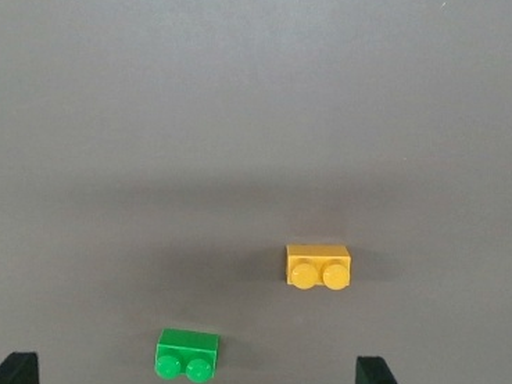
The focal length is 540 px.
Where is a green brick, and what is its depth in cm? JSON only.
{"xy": [188, 352], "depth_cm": 55.6}
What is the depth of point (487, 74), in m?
0.537
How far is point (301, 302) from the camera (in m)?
0.587
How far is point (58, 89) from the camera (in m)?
0.553
